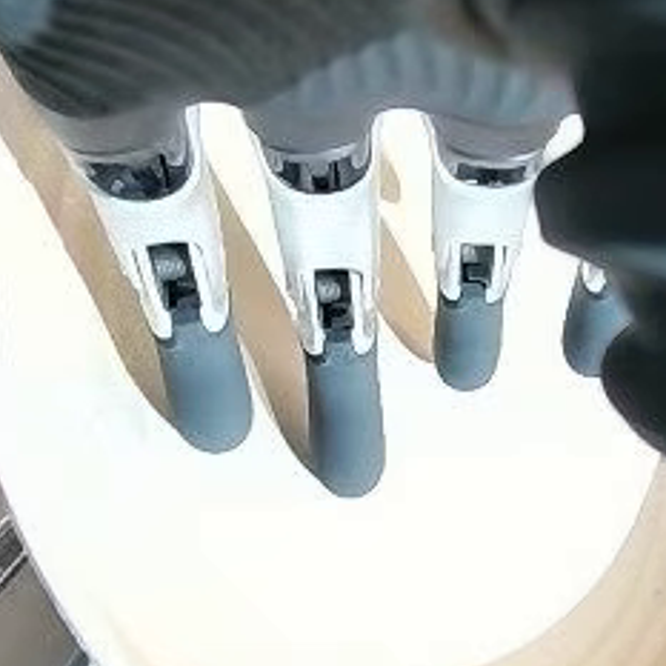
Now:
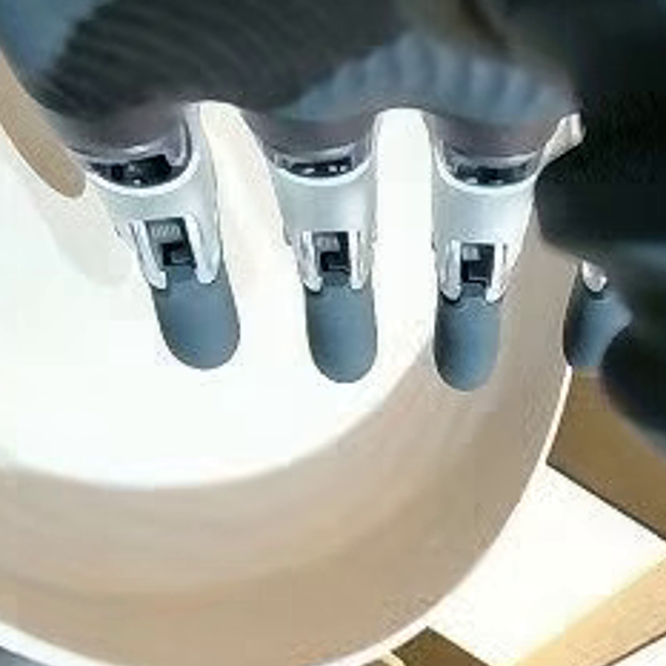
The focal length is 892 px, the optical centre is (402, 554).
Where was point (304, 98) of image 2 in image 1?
on the gripper
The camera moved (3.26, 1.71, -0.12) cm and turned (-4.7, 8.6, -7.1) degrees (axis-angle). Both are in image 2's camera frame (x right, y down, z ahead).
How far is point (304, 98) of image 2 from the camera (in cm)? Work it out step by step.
Match in image 1: it moves with the camera, so can't triangulate
Estimated depth ≈ 8.8 cm
